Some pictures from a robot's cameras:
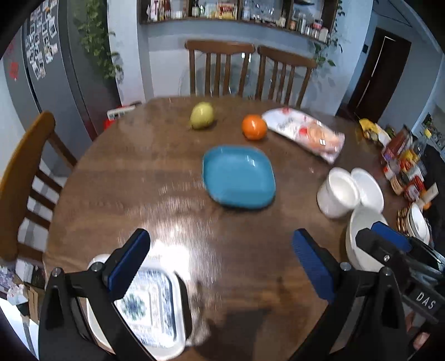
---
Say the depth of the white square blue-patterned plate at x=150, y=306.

approximately 173 mm

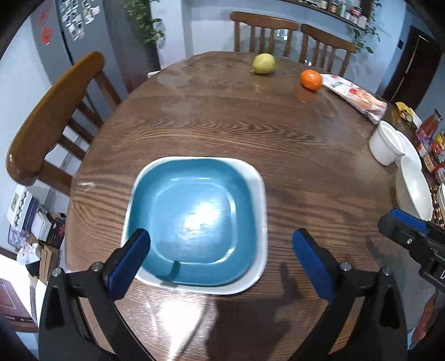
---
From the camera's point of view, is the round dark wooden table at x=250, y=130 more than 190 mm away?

yep

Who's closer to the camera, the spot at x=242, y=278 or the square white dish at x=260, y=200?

the spot at x=242, y=278

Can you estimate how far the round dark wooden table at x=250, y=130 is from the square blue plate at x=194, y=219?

approximately 167 mm

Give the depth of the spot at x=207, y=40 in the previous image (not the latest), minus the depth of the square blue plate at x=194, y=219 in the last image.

591 mm

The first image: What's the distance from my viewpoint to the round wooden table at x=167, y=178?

approximately 313 mm

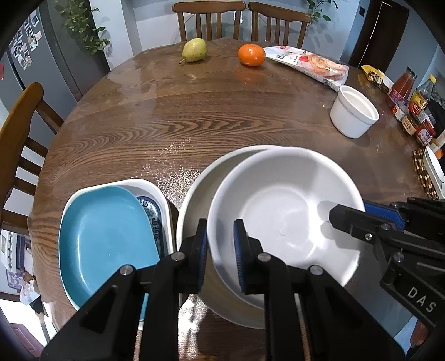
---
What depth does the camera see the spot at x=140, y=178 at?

approximately 187 mm

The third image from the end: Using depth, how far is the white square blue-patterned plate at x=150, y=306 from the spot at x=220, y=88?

approximately 1242 mm

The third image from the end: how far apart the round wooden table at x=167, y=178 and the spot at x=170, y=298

approximately 213 mm

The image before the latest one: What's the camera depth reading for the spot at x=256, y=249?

approximately 150 mm

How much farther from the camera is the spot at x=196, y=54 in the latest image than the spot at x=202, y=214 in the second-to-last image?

111 mm

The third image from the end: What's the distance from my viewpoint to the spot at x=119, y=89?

approximately 1000 mm

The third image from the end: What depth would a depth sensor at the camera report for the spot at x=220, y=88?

approximately 1086 mm

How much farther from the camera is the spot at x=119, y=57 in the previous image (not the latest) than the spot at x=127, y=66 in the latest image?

324 mm

